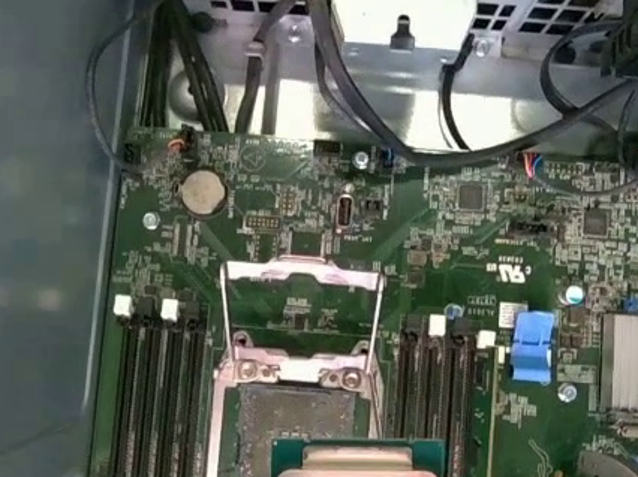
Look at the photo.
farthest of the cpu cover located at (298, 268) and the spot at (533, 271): spot at (533, 271)
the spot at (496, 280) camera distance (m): 0.27
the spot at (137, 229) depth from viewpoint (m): 0.27
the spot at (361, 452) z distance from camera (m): 0.15
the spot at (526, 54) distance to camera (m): 0.30
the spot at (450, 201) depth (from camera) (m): 0.28
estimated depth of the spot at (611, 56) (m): 0.23
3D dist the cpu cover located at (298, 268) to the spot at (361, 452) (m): 0.08
